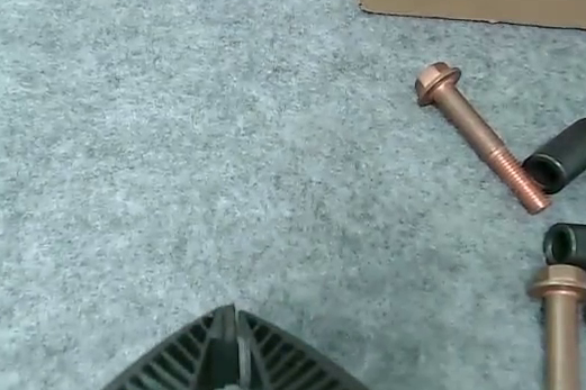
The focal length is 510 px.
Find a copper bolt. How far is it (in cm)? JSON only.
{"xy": [438, 80], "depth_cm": 21.4}
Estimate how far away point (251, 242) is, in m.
0.188
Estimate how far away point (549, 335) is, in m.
0.173
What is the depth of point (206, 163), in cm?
20.3
